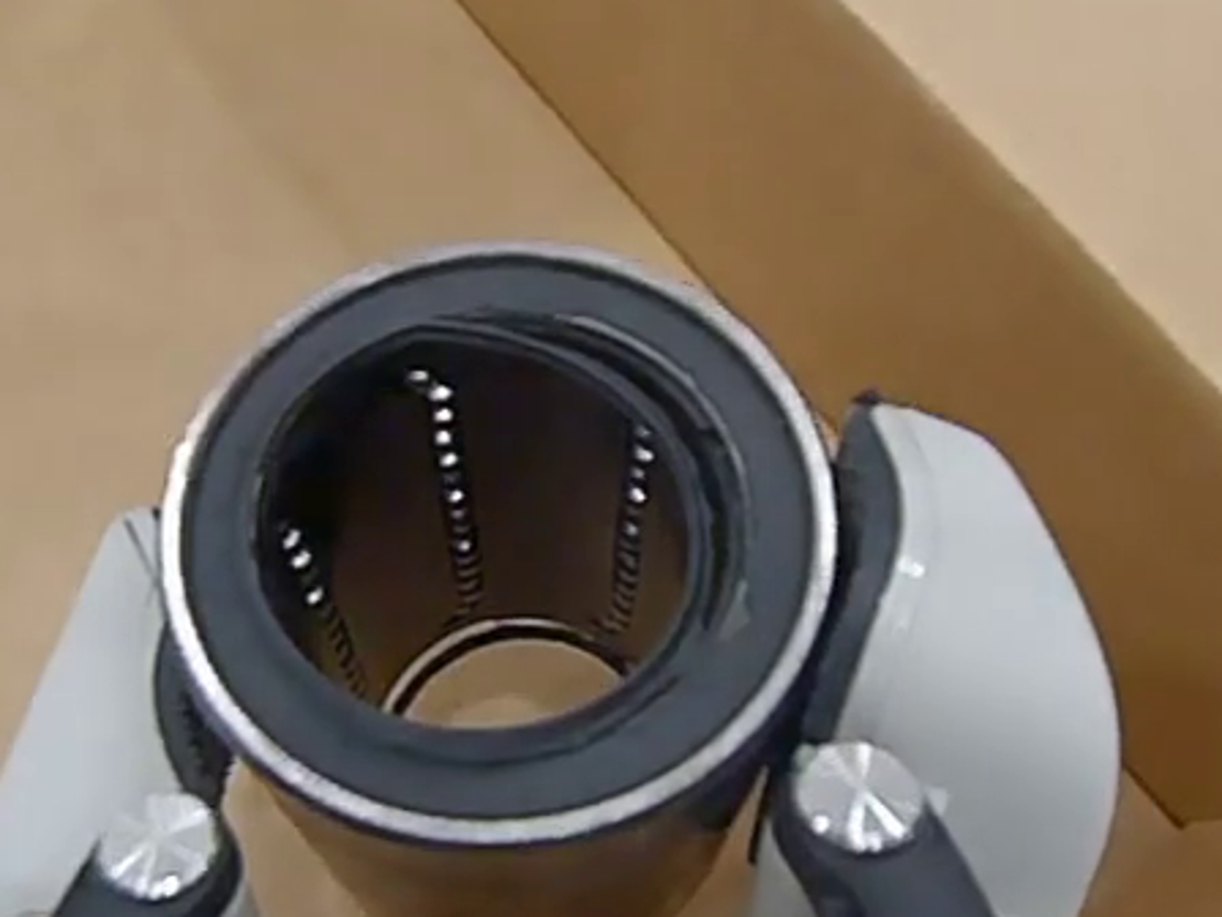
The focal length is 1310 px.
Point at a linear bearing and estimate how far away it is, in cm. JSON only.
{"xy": [519, 833], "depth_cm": 9.3}
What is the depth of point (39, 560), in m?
0.196
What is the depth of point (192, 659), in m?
0.099
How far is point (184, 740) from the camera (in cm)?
10.1
